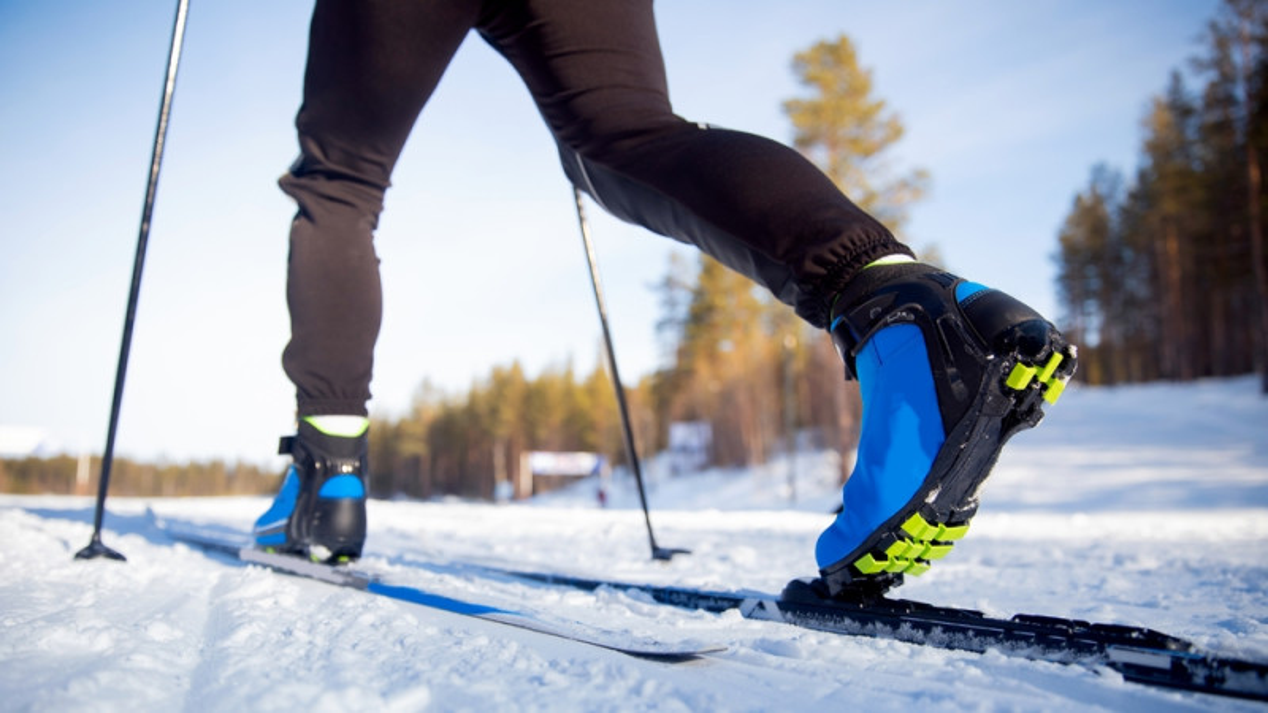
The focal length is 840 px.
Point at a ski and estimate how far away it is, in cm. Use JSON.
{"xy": [423, 598], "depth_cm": 84.5}
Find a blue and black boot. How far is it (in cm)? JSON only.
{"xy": [929, 414], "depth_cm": 71.2}
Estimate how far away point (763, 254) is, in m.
0.79
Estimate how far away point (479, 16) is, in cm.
96.1
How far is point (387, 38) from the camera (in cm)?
95.2
